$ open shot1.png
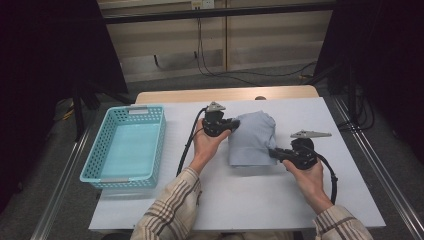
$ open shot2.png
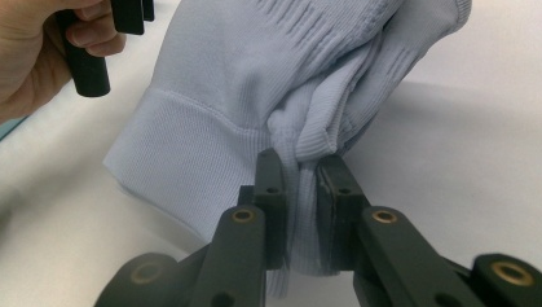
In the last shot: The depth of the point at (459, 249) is 5.2 in.
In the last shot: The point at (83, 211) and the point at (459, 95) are 11.1 in apart.
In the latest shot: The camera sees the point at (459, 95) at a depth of 7.0 in.
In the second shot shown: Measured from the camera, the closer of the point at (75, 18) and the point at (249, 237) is the point at (249, 237).
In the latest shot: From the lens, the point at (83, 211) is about 8.6 in away.
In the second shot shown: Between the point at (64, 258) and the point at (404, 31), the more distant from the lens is the point at (64, 258).
